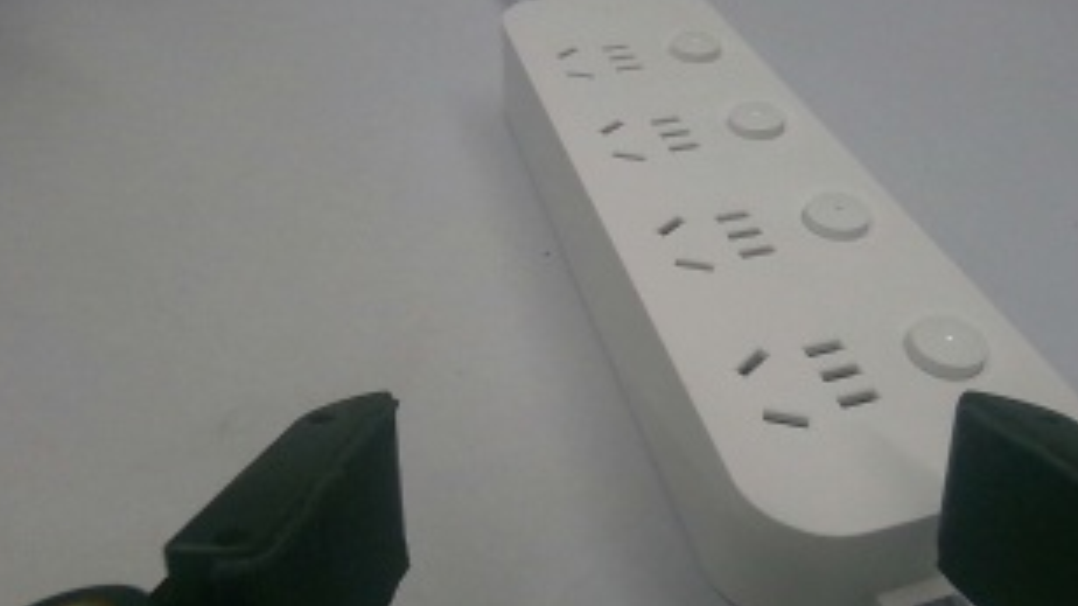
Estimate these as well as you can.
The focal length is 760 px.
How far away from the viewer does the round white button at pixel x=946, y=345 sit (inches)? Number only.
5.4
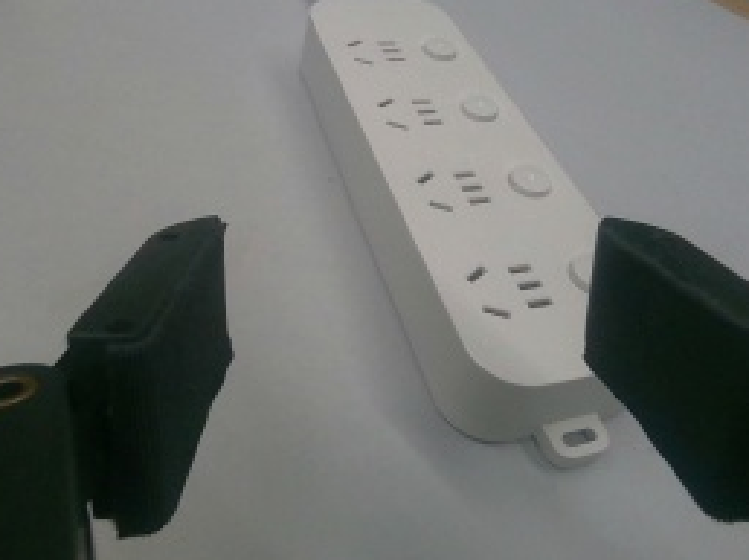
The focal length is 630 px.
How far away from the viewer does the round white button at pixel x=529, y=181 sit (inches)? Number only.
8.4
